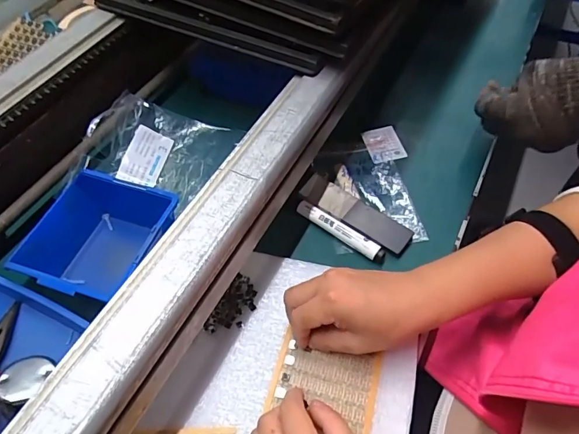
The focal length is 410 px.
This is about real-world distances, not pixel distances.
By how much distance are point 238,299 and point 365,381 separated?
0.13 metres

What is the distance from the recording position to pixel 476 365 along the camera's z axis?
36.2 centimetres

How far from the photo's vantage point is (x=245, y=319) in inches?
15.05

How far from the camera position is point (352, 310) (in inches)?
12.16

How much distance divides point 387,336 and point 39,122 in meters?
0.41

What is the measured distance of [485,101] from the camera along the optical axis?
0.62m

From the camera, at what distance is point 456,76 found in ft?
2.11

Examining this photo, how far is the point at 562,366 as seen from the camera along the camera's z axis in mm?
233

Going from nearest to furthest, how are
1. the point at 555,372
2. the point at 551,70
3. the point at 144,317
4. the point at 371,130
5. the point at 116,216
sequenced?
1. the point at 555,372
2. the point at 144,317
3. the point at 116,216
4. the point at 371,130
5. the point at 551,70

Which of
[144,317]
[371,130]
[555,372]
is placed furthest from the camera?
[371,130]

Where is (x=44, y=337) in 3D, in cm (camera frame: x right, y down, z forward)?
(-22.5, 11.1, 38.0)

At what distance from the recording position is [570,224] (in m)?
0.35

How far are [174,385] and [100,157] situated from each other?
276 millimetres

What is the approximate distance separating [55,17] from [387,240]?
1.957 ft

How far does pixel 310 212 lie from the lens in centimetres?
44.7

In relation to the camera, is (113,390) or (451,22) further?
(451,22)

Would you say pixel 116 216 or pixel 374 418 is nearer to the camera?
pixel 374 418

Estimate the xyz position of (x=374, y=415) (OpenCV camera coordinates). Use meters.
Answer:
(0.069, 0.161, 0.335)

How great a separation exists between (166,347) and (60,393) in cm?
6.5

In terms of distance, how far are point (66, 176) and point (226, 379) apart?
0.30 metres

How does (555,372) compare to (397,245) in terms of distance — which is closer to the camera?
(555,372)

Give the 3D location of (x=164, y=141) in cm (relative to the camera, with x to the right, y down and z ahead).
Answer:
(-15.8, -9.5, 52.2)

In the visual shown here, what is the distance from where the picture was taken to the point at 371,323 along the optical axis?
1.018ft
